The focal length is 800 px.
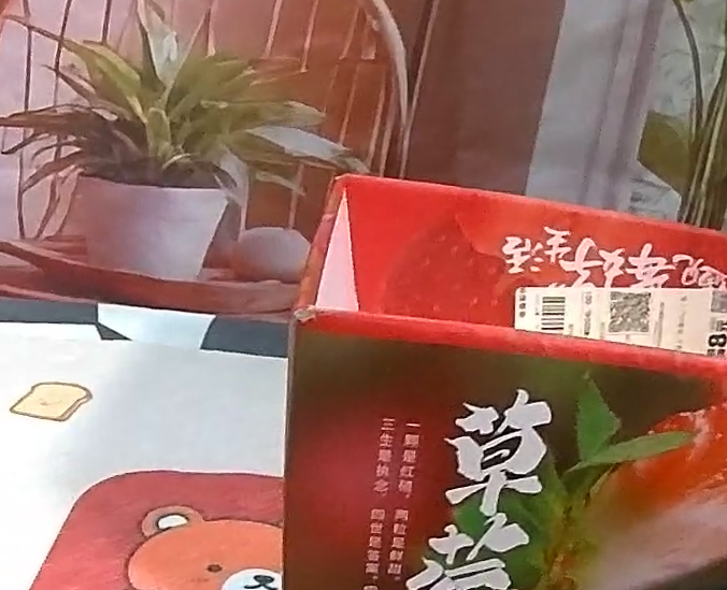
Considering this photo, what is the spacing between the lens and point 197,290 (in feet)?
2.330

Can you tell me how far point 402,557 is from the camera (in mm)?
229

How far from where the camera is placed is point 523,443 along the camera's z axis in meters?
0.216

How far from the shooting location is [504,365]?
20.9 cm

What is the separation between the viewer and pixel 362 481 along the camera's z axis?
22.1 cm

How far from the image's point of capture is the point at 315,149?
0.669 meters

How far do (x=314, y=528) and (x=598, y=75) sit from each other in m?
0.527

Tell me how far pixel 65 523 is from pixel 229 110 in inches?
16.81

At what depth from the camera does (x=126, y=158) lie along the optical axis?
0.673m

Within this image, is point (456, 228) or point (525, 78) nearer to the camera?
point (456, 228)

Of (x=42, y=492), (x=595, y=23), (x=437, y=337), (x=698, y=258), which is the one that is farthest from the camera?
(x=595, y=23)

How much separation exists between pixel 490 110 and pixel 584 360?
1.577ft

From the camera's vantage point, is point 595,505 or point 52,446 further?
point 52,446

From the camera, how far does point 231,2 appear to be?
2.069 ft

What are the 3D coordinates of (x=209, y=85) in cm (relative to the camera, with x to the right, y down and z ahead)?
(-13.2, -17.8, 65.3)

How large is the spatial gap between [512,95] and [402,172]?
0.367 ft

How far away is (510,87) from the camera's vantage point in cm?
64.7

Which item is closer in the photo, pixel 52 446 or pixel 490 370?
pixel 490 370

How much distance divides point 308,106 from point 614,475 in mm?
502

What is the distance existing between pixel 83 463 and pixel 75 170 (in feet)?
1.281

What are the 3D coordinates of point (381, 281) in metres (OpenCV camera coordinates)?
(0.009, -0.007, 0.426)

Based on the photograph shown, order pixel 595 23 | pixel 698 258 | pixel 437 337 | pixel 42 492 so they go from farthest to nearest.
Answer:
1. pixel 595 23
2. pixel 698 258
3. pixel 42 492
4. pixel 437 337

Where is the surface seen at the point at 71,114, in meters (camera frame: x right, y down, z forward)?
(-0.258, -0.163, 0.662)
